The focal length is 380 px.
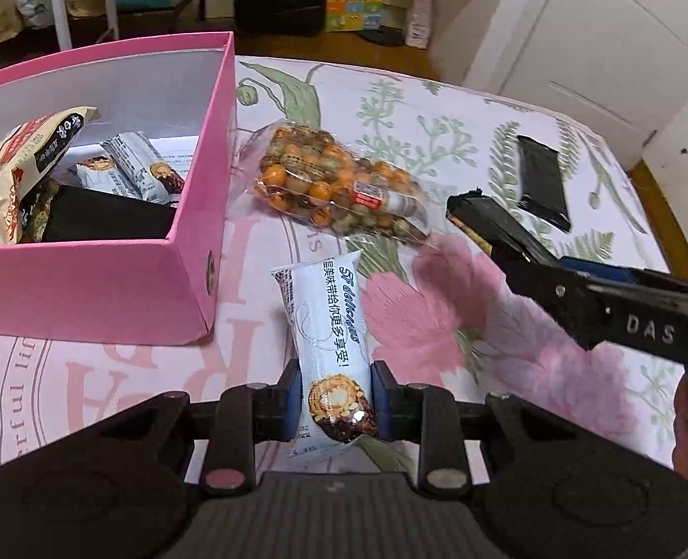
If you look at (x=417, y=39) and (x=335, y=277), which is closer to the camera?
(x=335, y=277)

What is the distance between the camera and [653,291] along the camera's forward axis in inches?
4.68

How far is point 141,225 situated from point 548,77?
1.415m

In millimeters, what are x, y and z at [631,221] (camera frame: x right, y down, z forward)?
(370, -74, 381)

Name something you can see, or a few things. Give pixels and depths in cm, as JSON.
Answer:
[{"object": "pink box", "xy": [75, 282], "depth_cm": 14.0}, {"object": "white snack packet", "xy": [329, 333], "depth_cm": 15.6}]

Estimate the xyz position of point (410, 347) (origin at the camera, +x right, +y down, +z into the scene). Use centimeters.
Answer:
(4.3, 4.4, 24.2)

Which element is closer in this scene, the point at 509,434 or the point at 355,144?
the point at 509,434

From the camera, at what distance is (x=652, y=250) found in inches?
14.45

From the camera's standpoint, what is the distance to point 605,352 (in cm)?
27.3

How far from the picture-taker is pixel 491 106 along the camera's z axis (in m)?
0.442

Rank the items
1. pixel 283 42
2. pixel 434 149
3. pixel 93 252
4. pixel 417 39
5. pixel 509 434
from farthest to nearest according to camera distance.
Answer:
pixel 417 39 > pixel 283 42 > pixel 434 149 > pixel 93 252 > pixel 509 434

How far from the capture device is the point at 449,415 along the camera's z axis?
89 millimetres

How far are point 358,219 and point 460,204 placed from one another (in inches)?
3.46

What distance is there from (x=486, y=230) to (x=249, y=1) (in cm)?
146.8

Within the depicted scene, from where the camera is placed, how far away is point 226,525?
4.6 centimetres

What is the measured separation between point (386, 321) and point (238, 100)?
26.6 cm

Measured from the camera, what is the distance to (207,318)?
20.2cm

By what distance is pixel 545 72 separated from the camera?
1069mm
